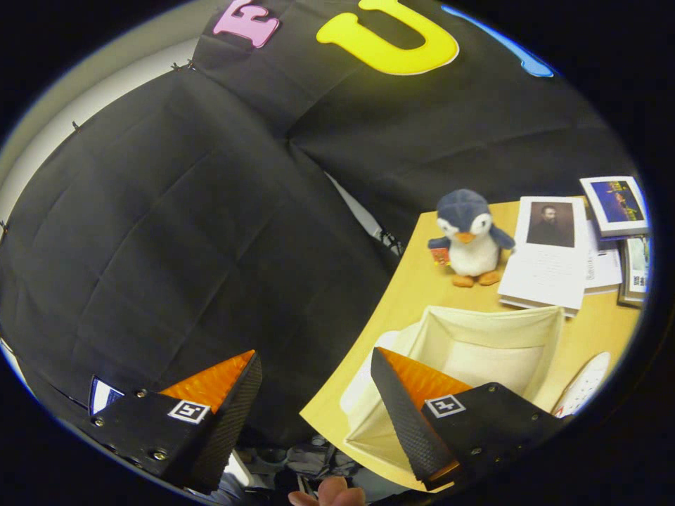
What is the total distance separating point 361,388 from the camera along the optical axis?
42.4cm

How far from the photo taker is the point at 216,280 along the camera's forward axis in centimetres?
71.8

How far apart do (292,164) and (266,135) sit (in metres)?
0.179

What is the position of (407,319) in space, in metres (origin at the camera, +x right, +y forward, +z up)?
(0.169, 0.509, -0.177)

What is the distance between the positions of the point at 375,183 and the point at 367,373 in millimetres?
727

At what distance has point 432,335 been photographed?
0.963 ft

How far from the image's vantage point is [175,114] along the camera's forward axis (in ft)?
1.942

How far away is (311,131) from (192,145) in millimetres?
457

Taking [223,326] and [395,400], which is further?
[223,326]

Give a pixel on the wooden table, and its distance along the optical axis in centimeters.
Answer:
[413, 288], 57.0 centimeters

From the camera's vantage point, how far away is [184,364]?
626 mm

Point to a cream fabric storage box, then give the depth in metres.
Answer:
(476,344), 0.327 metres

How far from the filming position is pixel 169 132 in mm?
596

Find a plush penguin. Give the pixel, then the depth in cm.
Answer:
(470, 235), 34.2 cm

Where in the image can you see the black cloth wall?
(195, 211)

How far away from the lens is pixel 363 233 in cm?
100.3

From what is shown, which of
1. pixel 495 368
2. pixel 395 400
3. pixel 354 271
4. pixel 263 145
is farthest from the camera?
pixel 354 271

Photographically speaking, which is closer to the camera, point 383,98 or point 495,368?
point 495,368

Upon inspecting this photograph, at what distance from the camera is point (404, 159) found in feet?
2.180

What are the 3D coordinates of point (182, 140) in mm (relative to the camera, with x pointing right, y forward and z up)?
(-570, 629, 507)

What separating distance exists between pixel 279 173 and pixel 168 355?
2.989 ft
